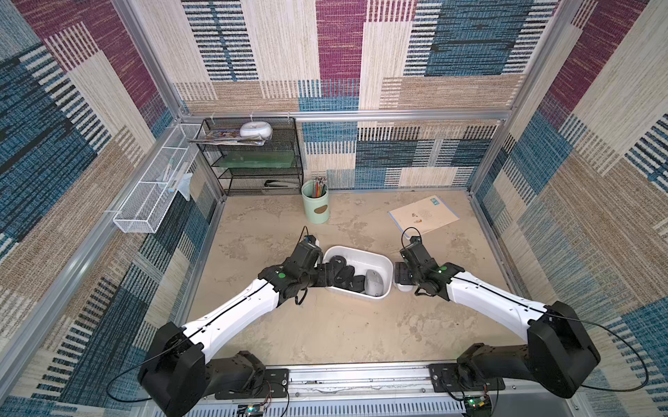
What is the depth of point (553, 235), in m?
0.813
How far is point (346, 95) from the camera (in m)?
0.921
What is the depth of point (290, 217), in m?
1.144
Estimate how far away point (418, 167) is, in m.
1.189
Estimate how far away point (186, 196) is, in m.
0.792
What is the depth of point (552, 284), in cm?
82.0
